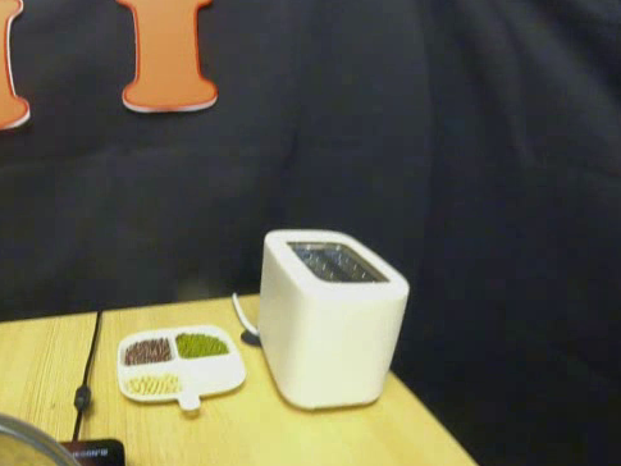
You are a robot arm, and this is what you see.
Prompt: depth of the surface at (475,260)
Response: roughly 86.1 centimetres

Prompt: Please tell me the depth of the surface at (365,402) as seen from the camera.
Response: roughly 45.3 centimetres

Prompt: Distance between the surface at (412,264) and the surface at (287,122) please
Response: roughly 46.2 centimetres

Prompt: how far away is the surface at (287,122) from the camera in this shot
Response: roughly 79.9 centimetres

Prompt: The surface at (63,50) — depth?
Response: roughly 58.6 centimetres

